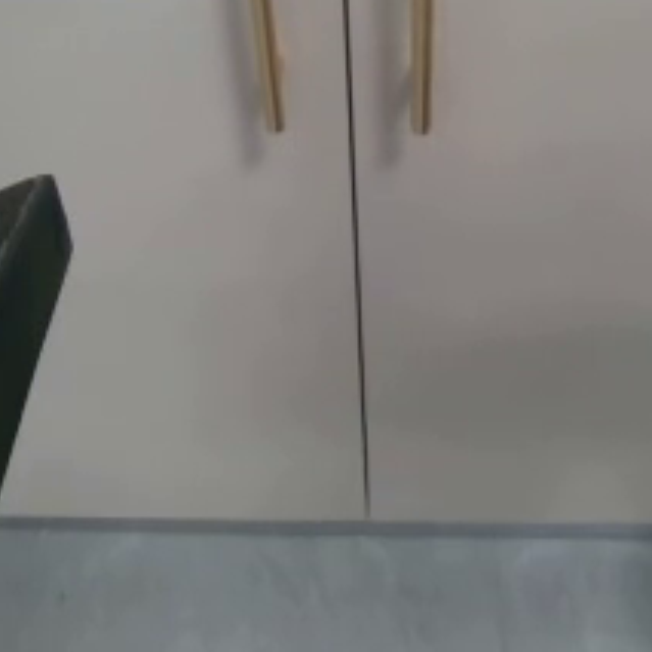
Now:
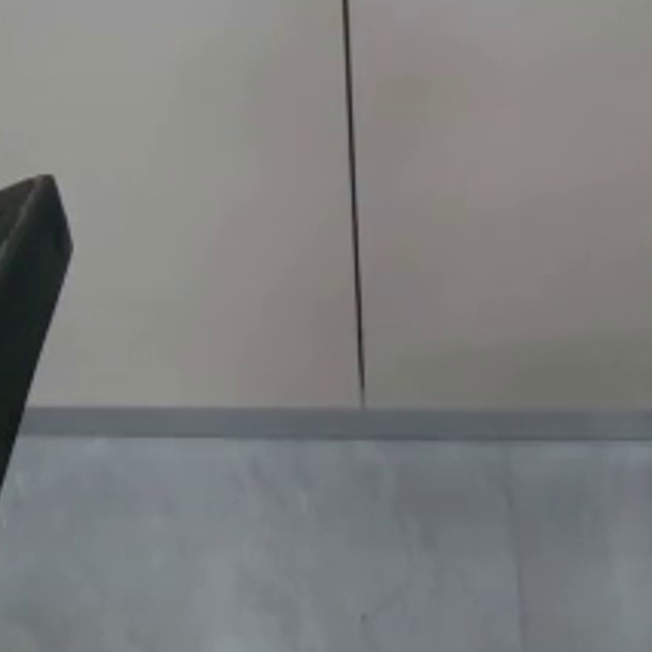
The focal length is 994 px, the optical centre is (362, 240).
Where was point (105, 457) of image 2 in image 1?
[139, 551]
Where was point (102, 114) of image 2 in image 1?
[149, 303]
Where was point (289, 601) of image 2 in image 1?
out of view
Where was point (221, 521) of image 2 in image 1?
[242, 613]
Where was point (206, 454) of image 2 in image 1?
[228, 549]
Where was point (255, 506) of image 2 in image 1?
[272, 598]
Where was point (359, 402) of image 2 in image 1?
[362, 512]
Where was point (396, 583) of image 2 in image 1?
out of view
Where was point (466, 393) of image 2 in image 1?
[458, 509]
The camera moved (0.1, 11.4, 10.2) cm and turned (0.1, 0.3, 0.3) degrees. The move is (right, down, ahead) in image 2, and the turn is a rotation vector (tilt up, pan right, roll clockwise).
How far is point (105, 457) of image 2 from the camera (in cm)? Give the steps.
In image 1: (139, 551)
Lens distortion: small
Without the rotation = (139, 551) rotated by (-0.1, -0.3, -0.3) degrees = (135, 554)
Disparity in y = 554 - 457 = 97 px
Pixels from centre = 554 - 240 = 314 px
Depth = (focal length · move down - pixels from centre · move ahead) / disparity = (994 · 11.4 - 314 · 10.2) / 97 = (11331.6 - 3202.8) / 97 = 8128.8 / 97 = 83.8 cm
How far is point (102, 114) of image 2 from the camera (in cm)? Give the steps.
In image 1: (149, 303)
Lens distortion: small
Without the rotation = (149, 303) rotated by (-0.1, -0.3, -0.3) degrees = (144, 306)
Disparity in y = 306 - 114 = 192 px
Pixels from centre = 306 - 240 = 66 px
Depth = (focal length · move down - pixels from centre · move ahead) / disparity = (994 · 11.4 - 66 · 10.2) / 192 = (11331.6 - 673.2) / 192 = 10658.4 / 192 = 55.5 cm
